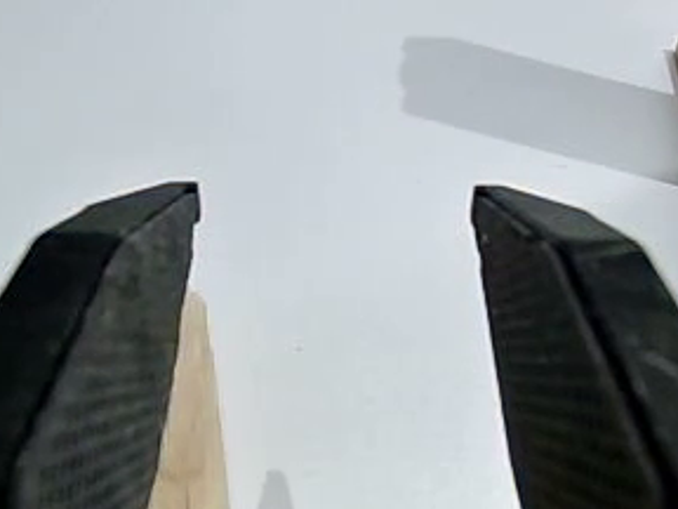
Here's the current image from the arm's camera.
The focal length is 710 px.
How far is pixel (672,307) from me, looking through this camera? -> 66 mm.
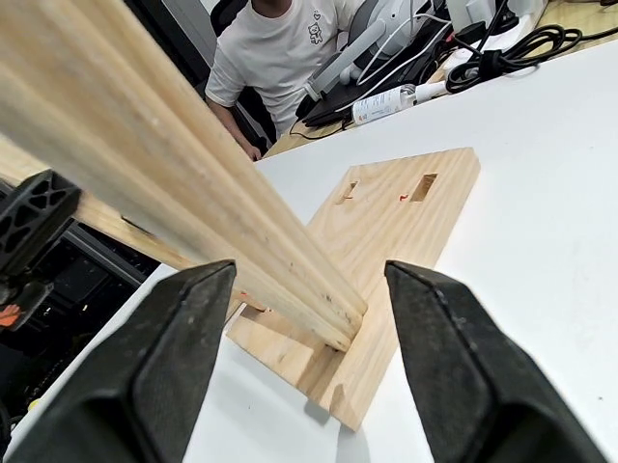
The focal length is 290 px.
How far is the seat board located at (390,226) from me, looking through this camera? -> 237 mm.
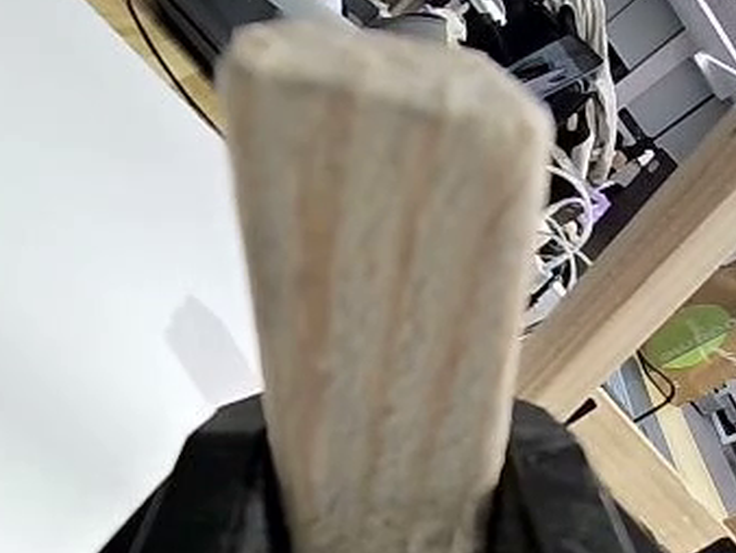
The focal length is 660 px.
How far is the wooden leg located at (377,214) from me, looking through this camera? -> 56 mm.
